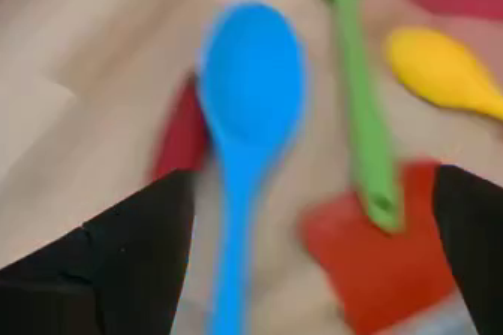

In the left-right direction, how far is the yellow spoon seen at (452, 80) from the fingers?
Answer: Right by 86 millimetres
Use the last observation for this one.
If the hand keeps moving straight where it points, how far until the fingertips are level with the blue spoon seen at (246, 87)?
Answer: About 139 millimetres
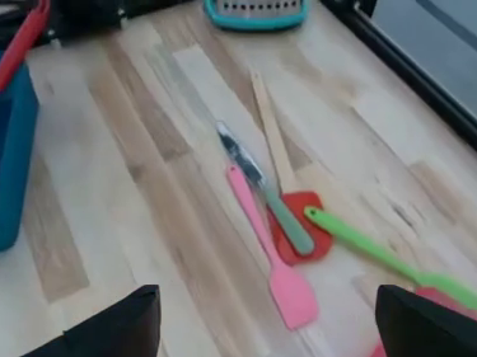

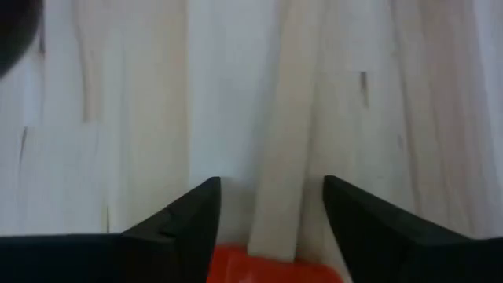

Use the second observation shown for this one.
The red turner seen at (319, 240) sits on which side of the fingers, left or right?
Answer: Right
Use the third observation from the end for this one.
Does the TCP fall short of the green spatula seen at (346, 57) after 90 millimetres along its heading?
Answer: Yes
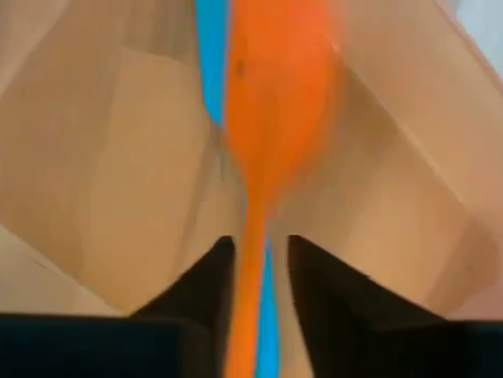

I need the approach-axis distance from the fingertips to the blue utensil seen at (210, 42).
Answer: About 51 millimetres
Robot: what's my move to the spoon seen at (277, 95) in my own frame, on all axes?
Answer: Right by 9 millimetres; up by 43 millimetres; forward by 50 millimetres
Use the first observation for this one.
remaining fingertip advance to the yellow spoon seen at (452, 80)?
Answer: About 157 millimetres
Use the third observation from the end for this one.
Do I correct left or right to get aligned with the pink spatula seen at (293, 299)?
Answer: Right
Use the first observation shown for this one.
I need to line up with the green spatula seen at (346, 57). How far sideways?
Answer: Right by 29 millimetres
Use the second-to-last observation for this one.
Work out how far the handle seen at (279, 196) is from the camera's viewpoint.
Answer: About 99 millimetres
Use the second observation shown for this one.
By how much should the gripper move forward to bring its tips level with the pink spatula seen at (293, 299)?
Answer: About 271 millimetres
